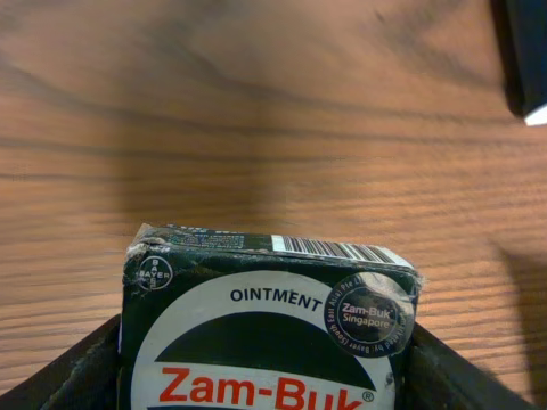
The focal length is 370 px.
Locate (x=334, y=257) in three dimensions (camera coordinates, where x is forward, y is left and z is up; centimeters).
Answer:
(7.5, -1.2, -1.1)

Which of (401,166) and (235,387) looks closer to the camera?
(235,387)

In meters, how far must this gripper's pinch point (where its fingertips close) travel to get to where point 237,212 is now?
0.078

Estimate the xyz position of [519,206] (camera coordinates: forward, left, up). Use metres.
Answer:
(0.192, -0.123, -0.001)

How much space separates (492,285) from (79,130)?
8.22 inches

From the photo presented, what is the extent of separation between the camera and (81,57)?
0.155 meters

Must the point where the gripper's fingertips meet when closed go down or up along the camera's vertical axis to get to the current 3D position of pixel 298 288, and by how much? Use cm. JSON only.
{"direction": "up", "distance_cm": 1.7}

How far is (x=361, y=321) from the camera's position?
0.244 feet

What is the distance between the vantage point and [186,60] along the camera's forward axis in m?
0.163

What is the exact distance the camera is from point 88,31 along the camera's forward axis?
6.13 inches

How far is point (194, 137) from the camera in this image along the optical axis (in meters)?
0.163

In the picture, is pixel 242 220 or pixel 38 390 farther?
pixel 242 220

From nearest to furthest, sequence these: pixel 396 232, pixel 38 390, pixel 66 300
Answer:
pixel 38 390 < pixel 66 300 < pixel 396 232

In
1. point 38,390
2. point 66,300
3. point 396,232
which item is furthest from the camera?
point 396,232

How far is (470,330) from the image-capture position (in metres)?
0.187

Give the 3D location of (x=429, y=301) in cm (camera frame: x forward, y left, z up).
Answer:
(18.3, -7.5, -4.7)

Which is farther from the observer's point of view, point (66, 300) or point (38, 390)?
point (66, 300)

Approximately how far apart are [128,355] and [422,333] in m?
0.062

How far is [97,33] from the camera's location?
156mm

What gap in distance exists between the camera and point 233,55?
16.7 centimetres

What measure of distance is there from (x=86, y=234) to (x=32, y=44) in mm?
84

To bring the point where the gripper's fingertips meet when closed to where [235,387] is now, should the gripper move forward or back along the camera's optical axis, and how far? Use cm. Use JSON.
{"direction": "back", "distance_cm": 2.1}

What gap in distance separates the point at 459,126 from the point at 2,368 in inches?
9.26

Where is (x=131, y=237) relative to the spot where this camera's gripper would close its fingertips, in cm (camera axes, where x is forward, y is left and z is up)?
(6.3, 5.5, 2.0)

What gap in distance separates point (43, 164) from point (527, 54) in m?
0.224

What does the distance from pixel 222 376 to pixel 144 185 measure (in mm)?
106

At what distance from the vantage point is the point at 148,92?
160mm
